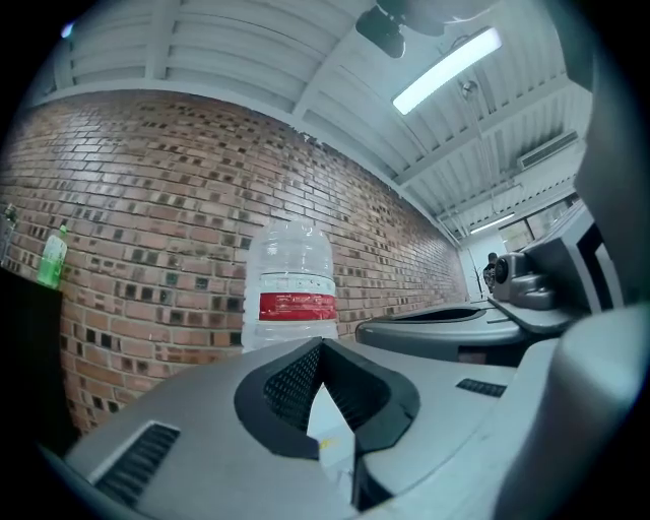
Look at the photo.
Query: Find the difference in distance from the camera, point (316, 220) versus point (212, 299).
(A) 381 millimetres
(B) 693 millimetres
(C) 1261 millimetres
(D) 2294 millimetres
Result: (A) 381 millimetres
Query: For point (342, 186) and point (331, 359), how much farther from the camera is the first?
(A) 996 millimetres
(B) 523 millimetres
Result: (A) 996 millimetres
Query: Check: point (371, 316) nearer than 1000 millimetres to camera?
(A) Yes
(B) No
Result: (A) Yes
